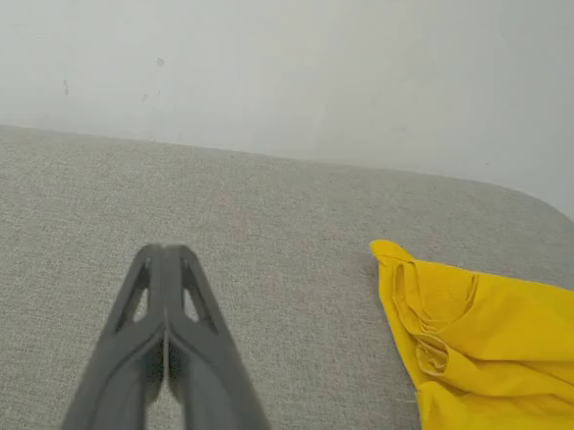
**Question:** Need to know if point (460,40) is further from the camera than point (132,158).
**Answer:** Yes.

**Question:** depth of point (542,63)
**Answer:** 62.3 cm from the camera.

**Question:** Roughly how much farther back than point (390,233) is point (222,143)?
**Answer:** Estimated 23.4 cm.

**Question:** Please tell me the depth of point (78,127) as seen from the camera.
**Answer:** Roughly 62.4 cm.

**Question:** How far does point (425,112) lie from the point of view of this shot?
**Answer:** Roughly 64.9 cm.

